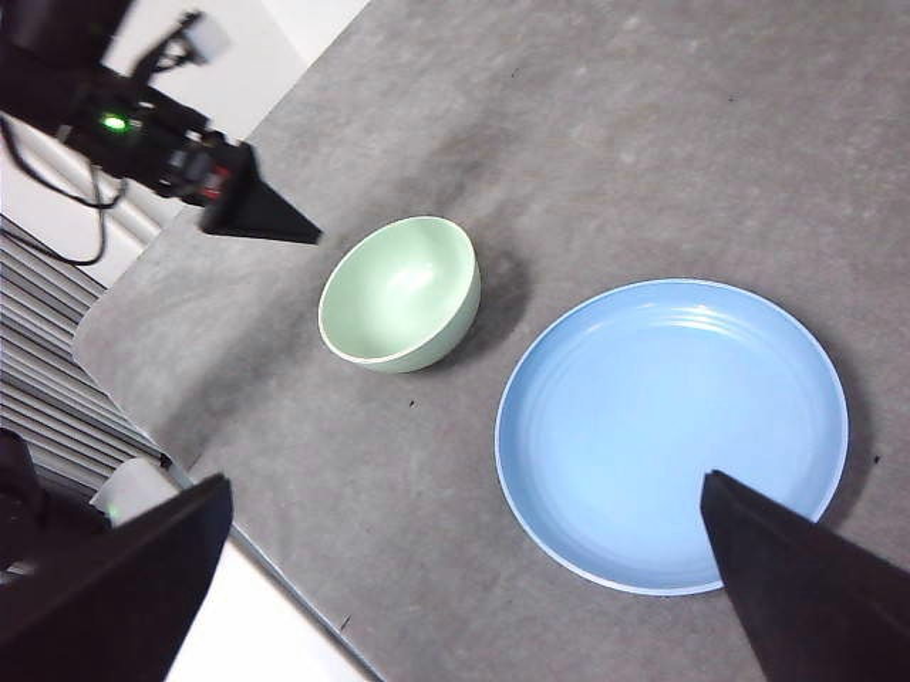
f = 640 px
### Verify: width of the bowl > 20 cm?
no

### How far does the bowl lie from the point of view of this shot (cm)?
55.1 cm

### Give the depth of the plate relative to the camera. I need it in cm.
39.0 cm

